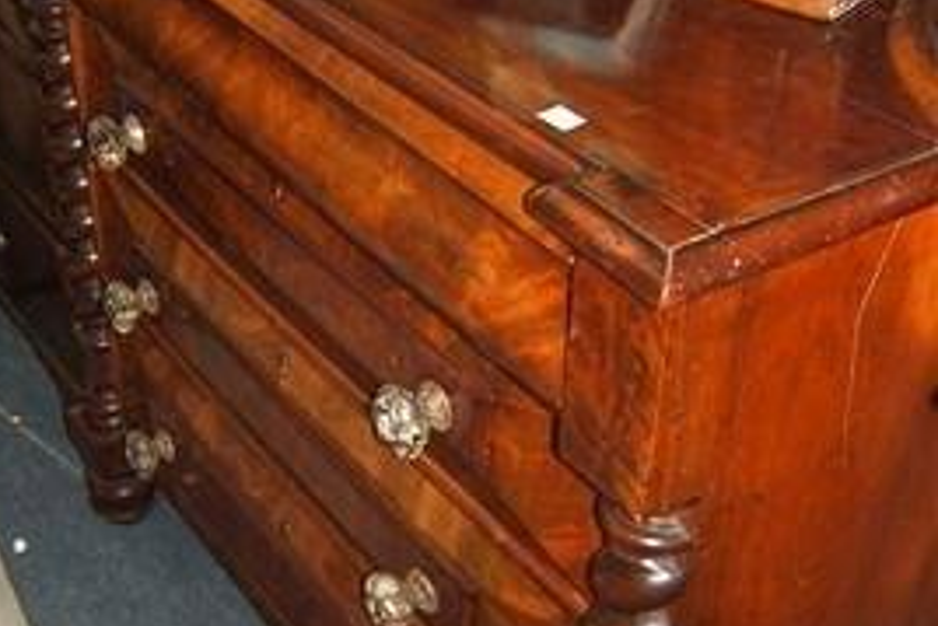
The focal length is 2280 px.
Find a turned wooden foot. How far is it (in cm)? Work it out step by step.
Location: (106, 470)
Opposite edges: (71, 407), (134, 519)
Span in pixels = √((134 − 71)² + (519 − 407)²) = 129 px
Actual span ≈ 16.1 cm
Distance = focal length × actual span ÷ span in pixels = 2280 × 16.1 ÷ 129 = 284.6 cm
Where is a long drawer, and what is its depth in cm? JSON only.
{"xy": [365, 484], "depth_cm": 208.5}
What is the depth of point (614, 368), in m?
1.639
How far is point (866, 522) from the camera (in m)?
1.835
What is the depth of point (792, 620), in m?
1.861
